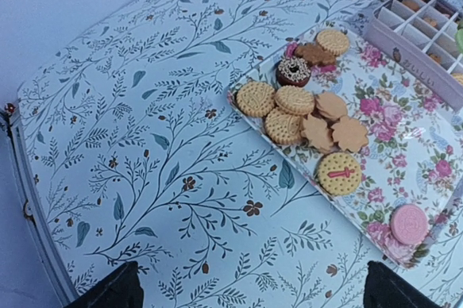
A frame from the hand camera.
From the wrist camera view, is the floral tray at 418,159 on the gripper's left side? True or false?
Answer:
false
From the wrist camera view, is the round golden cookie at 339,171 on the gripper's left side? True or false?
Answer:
false
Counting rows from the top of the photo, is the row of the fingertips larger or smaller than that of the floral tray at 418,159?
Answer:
larger
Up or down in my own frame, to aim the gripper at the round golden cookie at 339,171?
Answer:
down
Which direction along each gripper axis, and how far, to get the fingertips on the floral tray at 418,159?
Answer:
19.8cm to the right, 5.1cm down, 18.4cm forward
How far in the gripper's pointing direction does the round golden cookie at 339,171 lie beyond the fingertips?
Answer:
17.5cm
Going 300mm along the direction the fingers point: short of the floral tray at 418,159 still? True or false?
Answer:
false
